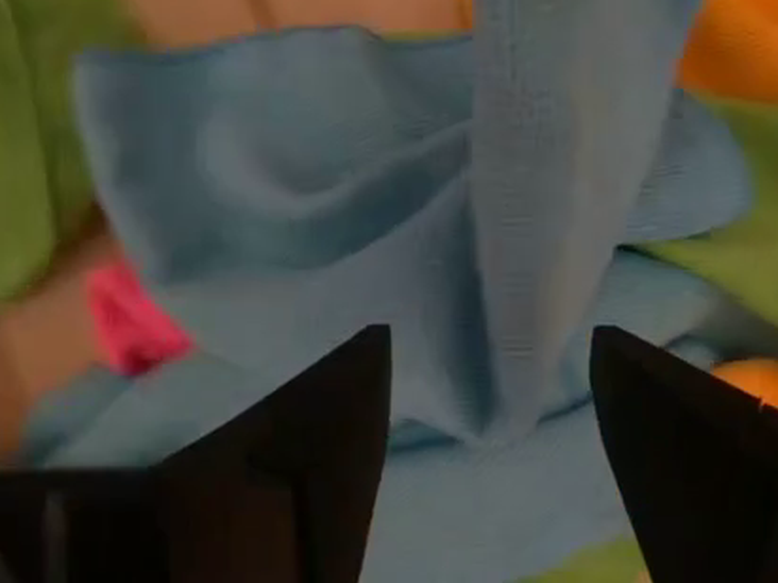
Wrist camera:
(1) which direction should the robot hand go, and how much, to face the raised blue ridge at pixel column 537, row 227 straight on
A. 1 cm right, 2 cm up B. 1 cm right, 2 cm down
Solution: A.
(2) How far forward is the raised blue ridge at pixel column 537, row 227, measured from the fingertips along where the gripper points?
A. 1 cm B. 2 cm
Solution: A.
